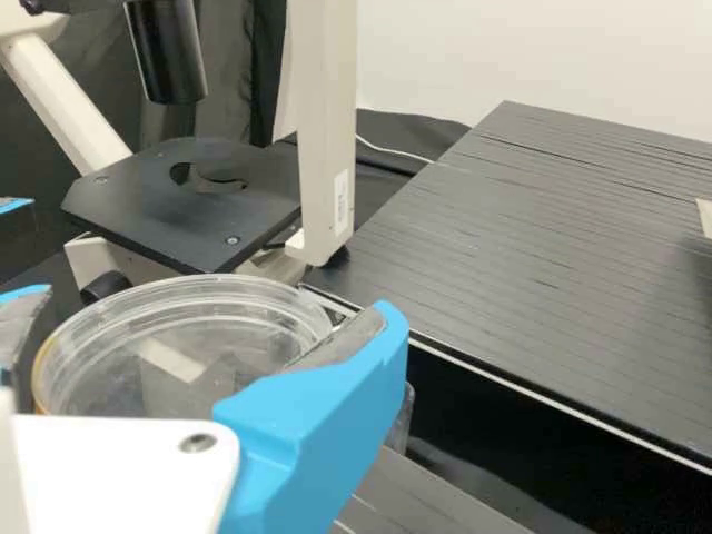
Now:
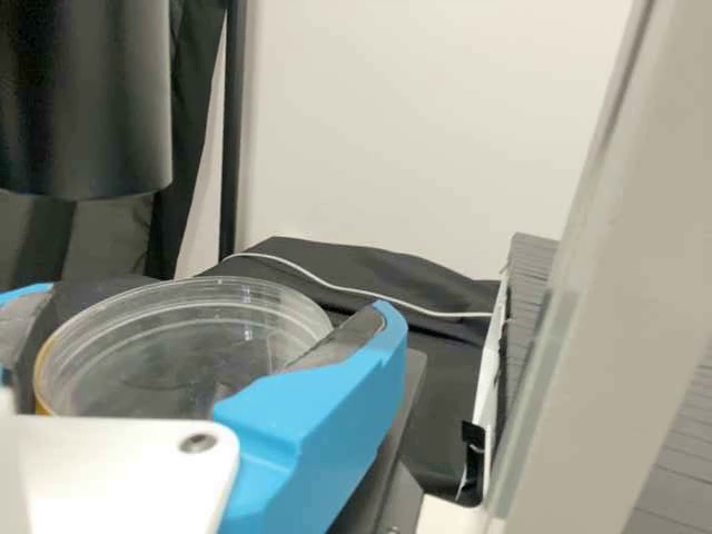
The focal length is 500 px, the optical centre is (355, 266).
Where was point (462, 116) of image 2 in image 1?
[468, 79]
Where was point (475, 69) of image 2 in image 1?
[477, 40]
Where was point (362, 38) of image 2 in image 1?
[389, 19]
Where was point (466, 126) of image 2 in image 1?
[472, 87]
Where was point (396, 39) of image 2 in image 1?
[415, 19]
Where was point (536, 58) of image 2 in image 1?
[524, 29]
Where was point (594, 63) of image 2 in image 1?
[570, 32]
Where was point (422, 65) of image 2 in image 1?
[436, 38]
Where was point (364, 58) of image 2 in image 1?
[392, 35]
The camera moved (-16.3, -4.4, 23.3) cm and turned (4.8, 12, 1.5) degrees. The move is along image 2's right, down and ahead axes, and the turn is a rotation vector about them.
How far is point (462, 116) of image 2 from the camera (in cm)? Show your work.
Match in image 1: (468, 79)
Lens distortion: small
Without the rotation = (468, 79) rotated by (-4.8, -12, -1.5) degrees = (356, 128)
Shift in x = 356 − 462 = -106 px
Pixels from centre = 356 − 355 = 1 px
Depth = (focal length × move right − pixels from centre × move ahead) / shift = (500 × (-16.3) − 1 × 23.3) / (-106) = (-8150 − 23.3) / (-106) = -8173.3 / (-106) = 77.1 cm
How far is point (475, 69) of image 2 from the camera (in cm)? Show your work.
Match in image 1: (477, 40)
Lens distortion: small
Without the rotation = (477, 40) rotated by (-4.8, -12, -1.5) degrees = (363, 92)
Shift in x = 363 − 475 = -112 px
Pixels from centre = 363 − 355 = 8 px
Depth = (focal length × move right − pixels from centre × move ahead) / shift = (500 × (-16.3) − 8 × 23.3) / (-112) = (-8150 − 186.4) / (-112) = -8336.4 / (-112) = 74.4 cm
